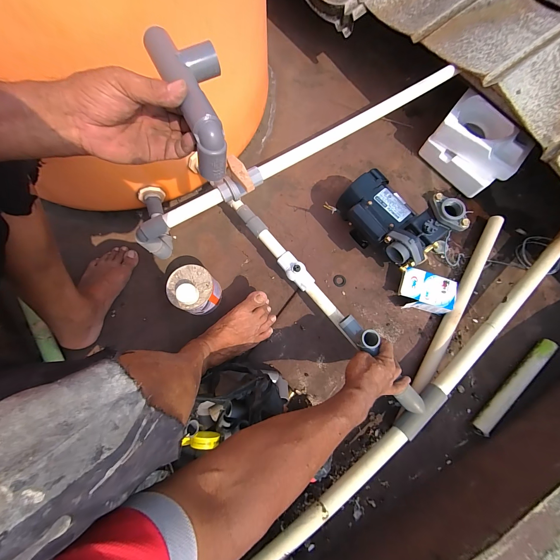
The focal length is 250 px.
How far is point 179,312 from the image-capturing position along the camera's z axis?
2.067ft

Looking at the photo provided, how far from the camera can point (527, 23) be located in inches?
23.36

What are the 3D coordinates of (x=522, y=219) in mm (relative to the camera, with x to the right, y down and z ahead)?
(664, -166, 696)

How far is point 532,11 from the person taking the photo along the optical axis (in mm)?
605

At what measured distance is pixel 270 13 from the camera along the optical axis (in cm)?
85.3

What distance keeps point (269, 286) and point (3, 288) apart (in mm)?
476

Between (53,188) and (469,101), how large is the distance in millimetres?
1033

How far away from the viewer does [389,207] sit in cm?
55.9

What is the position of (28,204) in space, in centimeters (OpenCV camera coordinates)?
(-37.9, -11.4, 38.2)

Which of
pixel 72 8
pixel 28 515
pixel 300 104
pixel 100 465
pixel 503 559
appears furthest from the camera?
pixel 300 104

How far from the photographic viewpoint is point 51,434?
0.13 metres

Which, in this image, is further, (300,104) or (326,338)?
(300,104)

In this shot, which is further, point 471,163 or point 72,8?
point 471,163

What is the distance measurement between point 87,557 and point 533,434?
71.1 centimetres

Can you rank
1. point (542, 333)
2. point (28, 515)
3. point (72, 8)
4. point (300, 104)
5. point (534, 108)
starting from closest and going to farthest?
point (28, 515) → point (72, 8) → point (534, 108) → point (542, 333) → point (300, 104)

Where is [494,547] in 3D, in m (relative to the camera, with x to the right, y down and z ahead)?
(0.307, 0.382, 0.362)

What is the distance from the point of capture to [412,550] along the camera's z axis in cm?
41.9

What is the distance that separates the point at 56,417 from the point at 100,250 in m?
0.66

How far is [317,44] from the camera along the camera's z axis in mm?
808

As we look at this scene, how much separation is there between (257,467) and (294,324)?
354mm

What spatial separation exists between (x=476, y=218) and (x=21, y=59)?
95.1cm

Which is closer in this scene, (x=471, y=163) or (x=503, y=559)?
(x=503, y=559)

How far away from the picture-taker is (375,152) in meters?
0.76
